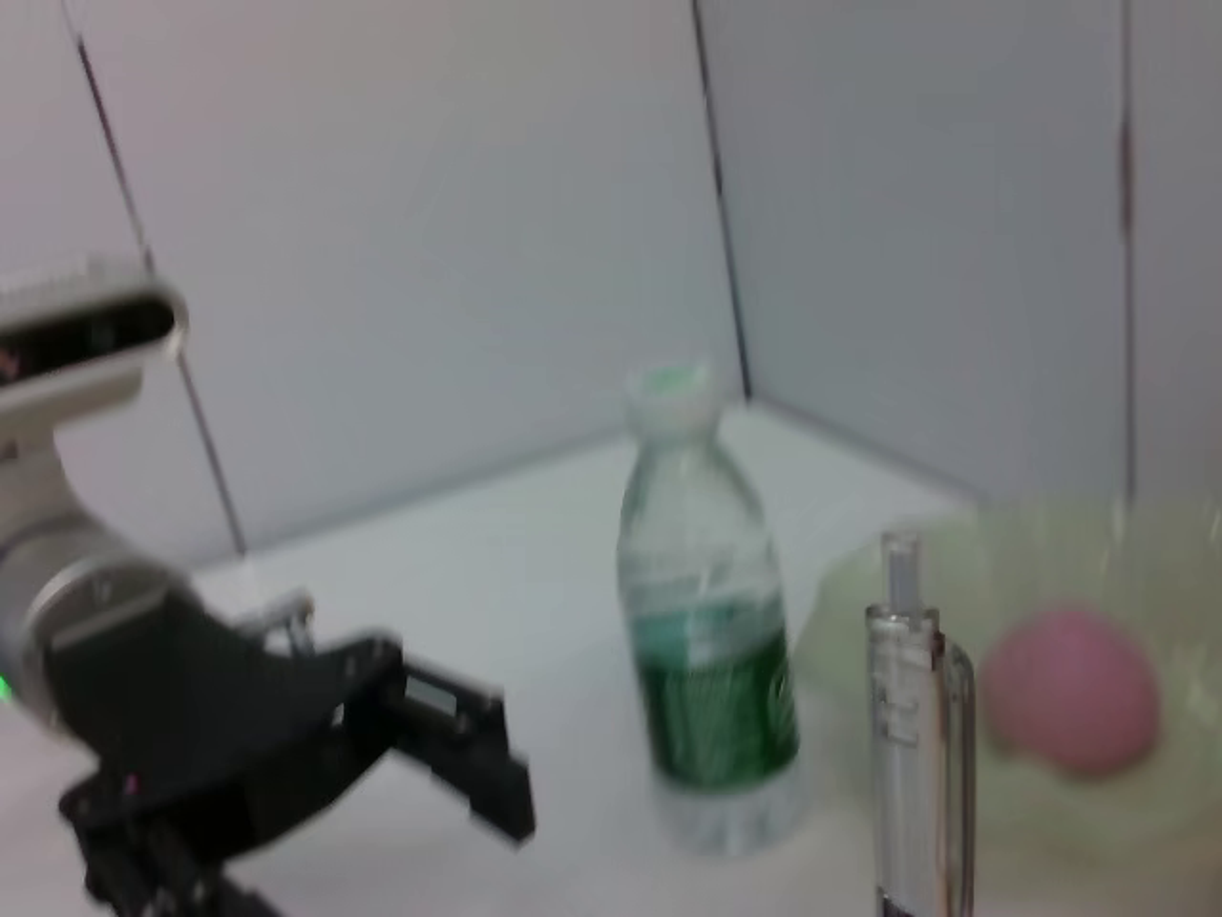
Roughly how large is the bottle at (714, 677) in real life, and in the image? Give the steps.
Actual span ≈ 18.7 cm
Opposite edges: (663, 369), (744, 853)
Span in the image = sqrt((744 - 663)^2 + (853 - 369)^2) = 491 px
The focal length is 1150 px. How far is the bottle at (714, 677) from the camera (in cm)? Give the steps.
Depth = focal length * actual span / span in the image = 1150 * 18.7 / 491 = 43.8 cm
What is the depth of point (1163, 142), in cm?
49.0
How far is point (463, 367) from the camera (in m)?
0.846
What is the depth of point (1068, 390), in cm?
58.6
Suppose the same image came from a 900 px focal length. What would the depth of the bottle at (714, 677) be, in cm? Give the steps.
Depth = focal length * actual span / span in the image = 900 * 18.7 / 491 = 34.3 cm
